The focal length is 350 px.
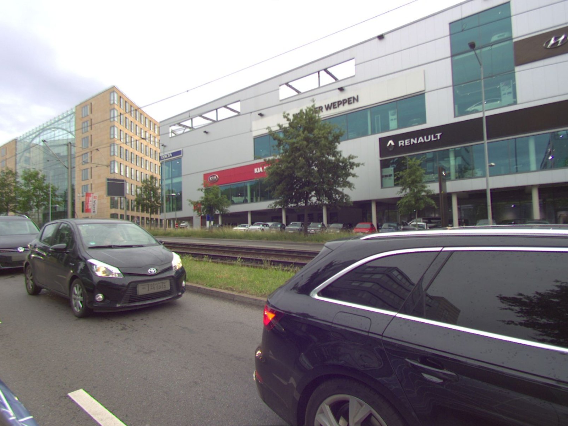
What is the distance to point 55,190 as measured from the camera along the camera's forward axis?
6645 cm

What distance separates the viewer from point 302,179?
3061cm

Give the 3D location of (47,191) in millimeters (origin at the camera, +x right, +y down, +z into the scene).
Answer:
(-44703, -3982, 65950)

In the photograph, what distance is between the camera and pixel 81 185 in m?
77.6

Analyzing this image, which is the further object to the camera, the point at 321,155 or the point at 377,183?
the point at 377,183

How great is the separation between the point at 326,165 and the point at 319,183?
7.15ft

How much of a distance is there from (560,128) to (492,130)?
4581 millimetres

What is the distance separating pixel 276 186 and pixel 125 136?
58.1m

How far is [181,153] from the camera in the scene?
5741 centimetres

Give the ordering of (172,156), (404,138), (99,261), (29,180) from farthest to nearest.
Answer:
(29,180)
(172,156)
(404,138)
(99,261)

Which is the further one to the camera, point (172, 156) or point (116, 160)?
point (116, 160)

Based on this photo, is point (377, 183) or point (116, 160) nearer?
point (377, 183)

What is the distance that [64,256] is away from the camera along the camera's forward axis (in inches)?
225

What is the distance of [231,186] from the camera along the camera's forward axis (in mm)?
50264

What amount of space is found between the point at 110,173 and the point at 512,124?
67.6 metres

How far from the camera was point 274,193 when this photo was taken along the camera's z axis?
29.6m

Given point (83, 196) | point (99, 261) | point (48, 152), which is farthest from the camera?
point (83, 196)

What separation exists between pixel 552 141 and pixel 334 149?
1712cm

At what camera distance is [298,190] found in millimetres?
30653

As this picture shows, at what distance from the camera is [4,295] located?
6.97 metres

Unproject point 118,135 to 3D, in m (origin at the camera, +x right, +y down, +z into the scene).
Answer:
(-33.92, -15.39, 71.77)

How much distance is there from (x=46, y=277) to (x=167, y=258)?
2.28 metres

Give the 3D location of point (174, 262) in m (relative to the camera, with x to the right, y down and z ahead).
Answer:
(-1.86, 0.81, 5.99)
